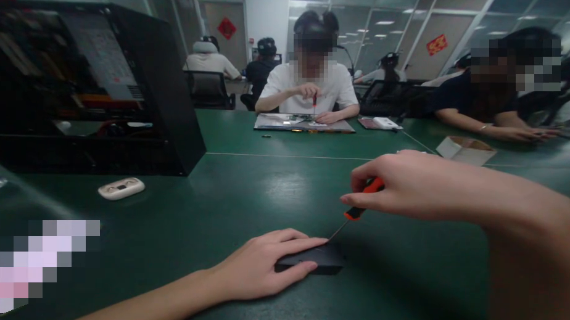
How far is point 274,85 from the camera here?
111.2 cm

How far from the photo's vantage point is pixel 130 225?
1.094ft

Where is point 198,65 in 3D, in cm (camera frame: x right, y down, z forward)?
(-92.4, -130.2, 233.2)

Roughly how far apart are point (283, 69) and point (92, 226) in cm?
118.2

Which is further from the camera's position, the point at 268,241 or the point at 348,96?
the point at 348,96

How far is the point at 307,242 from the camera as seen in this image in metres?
0.24

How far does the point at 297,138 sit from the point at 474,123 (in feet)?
2.81

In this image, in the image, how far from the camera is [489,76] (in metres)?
1.03

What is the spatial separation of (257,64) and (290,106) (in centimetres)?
158.1

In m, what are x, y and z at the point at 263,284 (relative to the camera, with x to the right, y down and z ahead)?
(-0.024, 0.186, 0.192)

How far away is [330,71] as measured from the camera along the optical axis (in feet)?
3.68

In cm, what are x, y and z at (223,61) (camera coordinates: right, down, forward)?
(-68.7, -142.7, 246.3)

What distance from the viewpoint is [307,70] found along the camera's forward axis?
3.789ft

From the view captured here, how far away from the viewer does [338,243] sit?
25.6cm

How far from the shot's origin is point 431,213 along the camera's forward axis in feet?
0.45

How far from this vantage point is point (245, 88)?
2.65m

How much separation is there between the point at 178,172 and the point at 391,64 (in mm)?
2806

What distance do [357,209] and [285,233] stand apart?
113mm

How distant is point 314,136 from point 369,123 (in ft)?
1.10
